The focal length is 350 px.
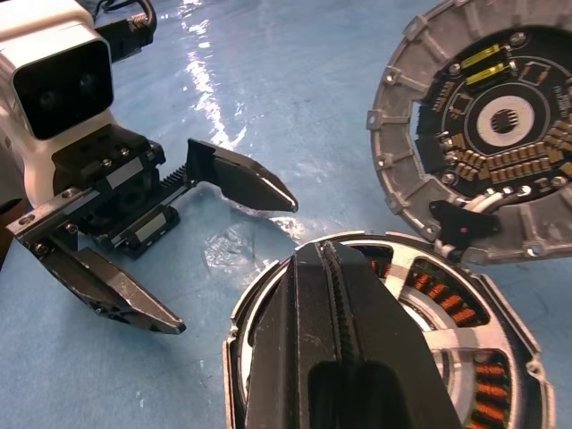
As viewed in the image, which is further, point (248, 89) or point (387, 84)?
point (248, 89)

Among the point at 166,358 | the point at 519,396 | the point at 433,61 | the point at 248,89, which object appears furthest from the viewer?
the point at 248,89

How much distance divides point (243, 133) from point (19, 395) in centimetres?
21.1

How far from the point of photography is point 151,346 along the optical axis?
0.159 metres

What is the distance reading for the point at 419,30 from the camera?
12.2 cm

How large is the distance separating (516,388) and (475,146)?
7.5 cm

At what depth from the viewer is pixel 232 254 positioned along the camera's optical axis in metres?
0.191

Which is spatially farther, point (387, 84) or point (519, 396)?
point (387, 84)

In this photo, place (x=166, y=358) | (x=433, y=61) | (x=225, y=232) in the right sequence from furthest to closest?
(x=225, y=232) → (x=166, y=358) → (x=433, y=61)

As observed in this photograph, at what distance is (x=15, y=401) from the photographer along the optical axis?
0.151m

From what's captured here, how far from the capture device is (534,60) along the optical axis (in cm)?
10.5

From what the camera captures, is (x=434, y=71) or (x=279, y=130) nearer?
(x=434, y=71)

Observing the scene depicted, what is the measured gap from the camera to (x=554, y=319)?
0.140 metres

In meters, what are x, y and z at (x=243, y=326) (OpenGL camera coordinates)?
(-0.013, -0.037, -0.118)

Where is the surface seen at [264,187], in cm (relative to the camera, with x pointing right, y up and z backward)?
(-0.9, 1.4, -17.5)

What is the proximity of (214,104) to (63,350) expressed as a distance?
0.781 feet

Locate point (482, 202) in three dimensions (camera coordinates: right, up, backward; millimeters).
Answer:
(66, 5, -117)

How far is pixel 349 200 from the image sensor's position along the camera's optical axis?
20.6 centimetres

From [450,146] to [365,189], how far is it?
0.282 feet

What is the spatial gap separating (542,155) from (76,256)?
0.564ft

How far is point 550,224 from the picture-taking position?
105 millimetres

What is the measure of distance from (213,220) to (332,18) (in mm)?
358

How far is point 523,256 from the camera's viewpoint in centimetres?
11.0
